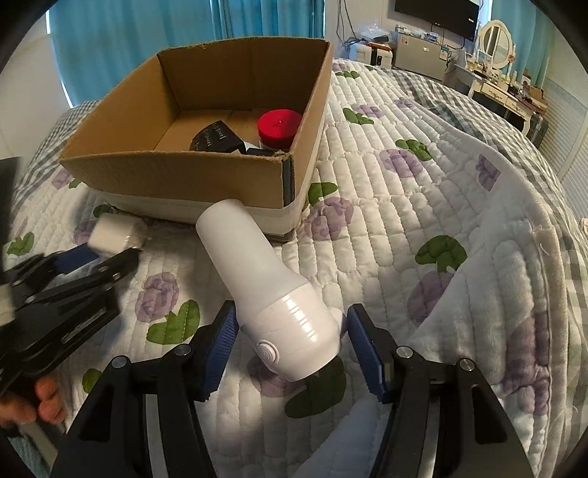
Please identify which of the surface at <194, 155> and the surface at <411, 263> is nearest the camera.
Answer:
the surface at <194, 155>
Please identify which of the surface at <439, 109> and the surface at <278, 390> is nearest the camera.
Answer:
the surface at <278, 390>
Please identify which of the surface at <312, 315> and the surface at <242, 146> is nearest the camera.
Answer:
the surface at <312, 315>
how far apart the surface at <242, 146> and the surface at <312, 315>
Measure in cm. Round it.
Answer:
11 cm
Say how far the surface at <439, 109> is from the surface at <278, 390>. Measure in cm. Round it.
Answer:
41 cm
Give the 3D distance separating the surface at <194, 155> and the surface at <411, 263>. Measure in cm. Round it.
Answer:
15 cm
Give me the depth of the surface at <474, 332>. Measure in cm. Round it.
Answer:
8 cm
